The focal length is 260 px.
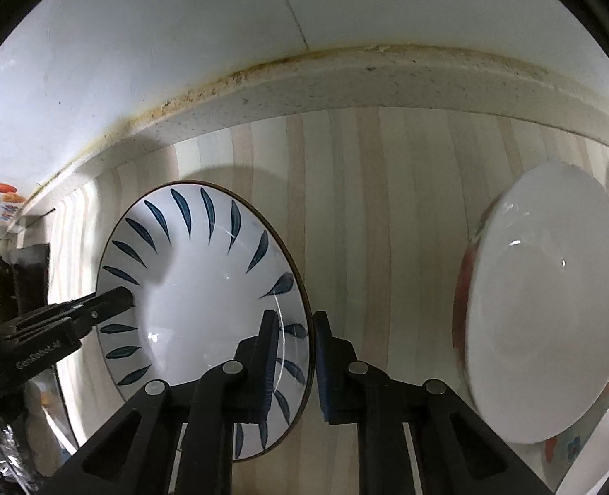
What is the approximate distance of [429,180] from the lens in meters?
0.12

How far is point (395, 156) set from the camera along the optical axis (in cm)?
13.1

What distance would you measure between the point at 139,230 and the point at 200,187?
65 millimetres

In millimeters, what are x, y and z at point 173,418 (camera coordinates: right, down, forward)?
(-40, 53, 58)

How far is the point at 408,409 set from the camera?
6.2cm

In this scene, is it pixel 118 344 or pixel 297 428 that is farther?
pixel 118 344

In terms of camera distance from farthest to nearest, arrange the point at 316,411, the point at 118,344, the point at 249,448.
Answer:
the point at 118,344 → the point at 316,411 → the point at 249,448

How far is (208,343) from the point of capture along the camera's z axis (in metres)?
0.15

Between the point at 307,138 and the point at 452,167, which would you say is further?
the point at 307,138

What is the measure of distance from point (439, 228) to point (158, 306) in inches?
7.63

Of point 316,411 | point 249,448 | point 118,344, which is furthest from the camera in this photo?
point 118,344

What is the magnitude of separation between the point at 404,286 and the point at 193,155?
0.16 metres

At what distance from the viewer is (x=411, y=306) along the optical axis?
0.402ft

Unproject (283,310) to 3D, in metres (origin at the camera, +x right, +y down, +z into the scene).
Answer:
(-0.011, 0.033, 0.131)

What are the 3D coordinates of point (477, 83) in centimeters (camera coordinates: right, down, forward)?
(9.9, -9.3, 9.7)

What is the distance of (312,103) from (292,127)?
0.02m

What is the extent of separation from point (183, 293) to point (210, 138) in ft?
0.36

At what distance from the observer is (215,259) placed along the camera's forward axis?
0.15 meters

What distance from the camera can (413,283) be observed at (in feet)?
0.41

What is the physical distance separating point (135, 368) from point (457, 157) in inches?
10.52

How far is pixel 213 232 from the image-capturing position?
0.14 metres

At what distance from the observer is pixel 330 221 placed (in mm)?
137

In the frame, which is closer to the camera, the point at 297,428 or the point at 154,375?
the point at 297,428
